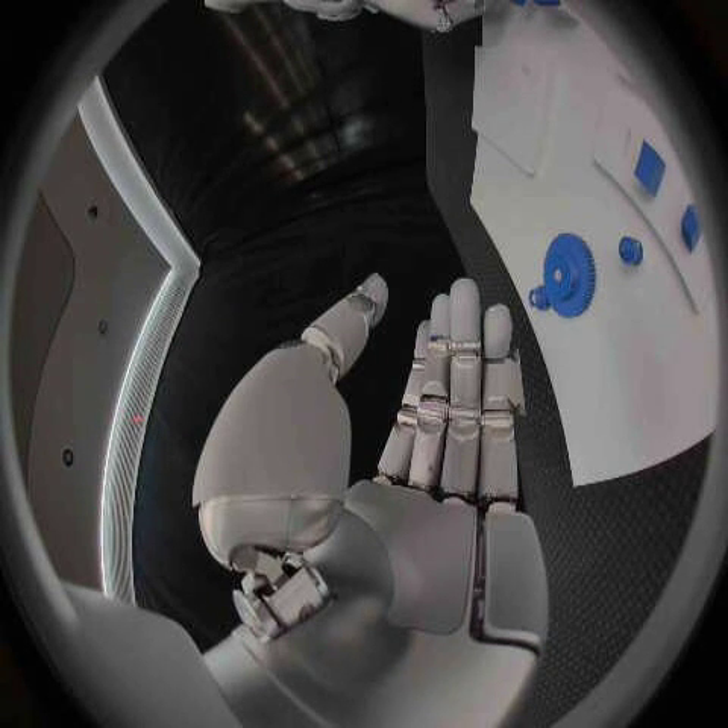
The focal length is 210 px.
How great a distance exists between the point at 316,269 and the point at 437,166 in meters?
0.725

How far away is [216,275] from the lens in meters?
1.237

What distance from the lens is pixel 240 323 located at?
101.0 cm

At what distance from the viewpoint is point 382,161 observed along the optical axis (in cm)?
99.7

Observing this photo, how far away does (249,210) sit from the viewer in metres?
1.134

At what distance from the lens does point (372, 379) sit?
774 mm

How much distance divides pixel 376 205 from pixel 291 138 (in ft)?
1.886

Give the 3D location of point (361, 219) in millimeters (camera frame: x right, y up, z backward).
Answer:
(-35, 664, -1073)

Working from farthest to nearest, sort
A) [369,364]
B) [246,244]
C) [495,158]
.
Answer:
[246,244] → [369,364] → [495,158]

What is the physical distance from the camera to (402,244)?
0.959 meters

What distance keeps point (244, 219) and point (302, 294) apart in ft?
2.638

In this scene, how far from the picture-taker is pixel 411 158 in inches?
38.57

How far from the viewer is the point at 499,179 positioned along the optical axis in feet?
0.712

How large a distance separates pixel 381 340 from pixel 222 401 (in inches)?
30.91

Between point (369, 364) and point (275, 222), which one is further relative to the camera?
point (275, 222)

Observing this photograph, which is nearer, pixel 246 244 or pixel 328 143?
pixel 328 143

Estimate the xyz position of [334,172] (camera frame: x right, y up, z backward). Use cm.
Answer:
(-20.0, 92.4, -103.2)
